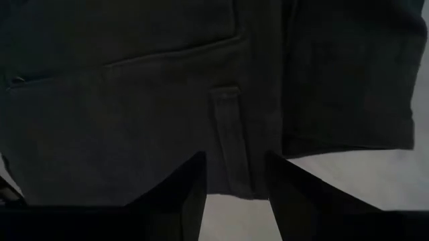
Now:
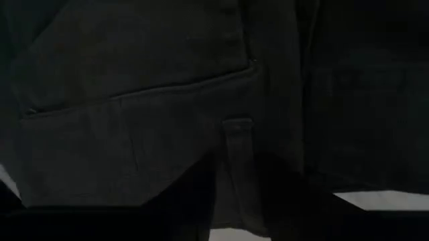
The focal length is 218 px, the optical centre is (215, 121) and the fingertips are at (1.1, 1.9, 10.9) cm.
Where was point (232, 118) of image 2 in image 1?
[220, 86]
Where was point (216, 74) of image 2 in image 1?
[207, 41]
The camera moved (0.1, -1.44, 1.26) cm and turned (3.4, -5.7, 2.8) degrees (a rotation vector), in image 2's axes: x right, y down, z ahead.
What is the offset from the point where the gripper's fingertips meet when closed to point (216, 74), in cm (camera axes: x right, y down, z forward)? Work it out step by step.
In image 1: (207, 41)
Lens distortion: small
Corrected for the turn = (207, 41) rotated by (-3.4, 5.7, -2.8) degrees = (225, 55)
Disparity in y = 55 − 74 = -19 px
Pixels from centre = 55 − 121 = -66 px
Depth = (focal length × move down − pixels from centre × move ahead) ÷ disparity = (218 × (-1.44) − (-66) × 1.26) ÷ (-19) = (-313.92 − (-83.16)) ÷ (-19) = -230.76 ÷ (-19) = 12.1 cm
Right of the camera = (x − centre x) × depth ÷ focal length = (216 − 215) × 12.1 ÷ 218 = 0.1 cm
Down from the camera = (y − centre y) × depth ÷ focal length = (74 − 121) × 12.1 ÷ 218 = -2.6 cm
Offset = (right, down, depth) − fingertips = (0.1, -2.6, 12.1) − (1.1, 1.9, 10.9) = (-1.0, -4.5, 1.2) cm
Between the fingers? no
